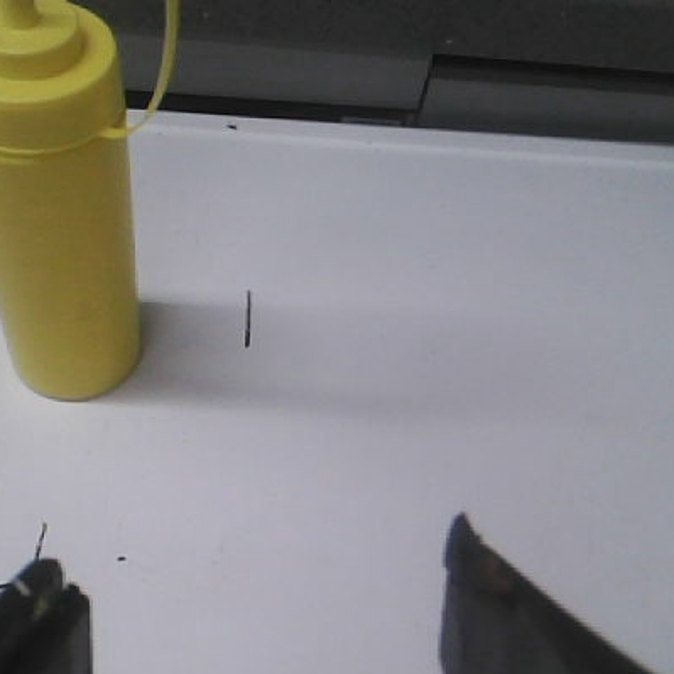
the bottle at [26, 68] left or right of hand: Left.
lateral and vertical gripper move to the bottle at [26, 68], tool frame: 7.3cm left; 7.2cm up.
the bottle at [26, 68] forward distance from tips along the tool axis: 18.1cm.
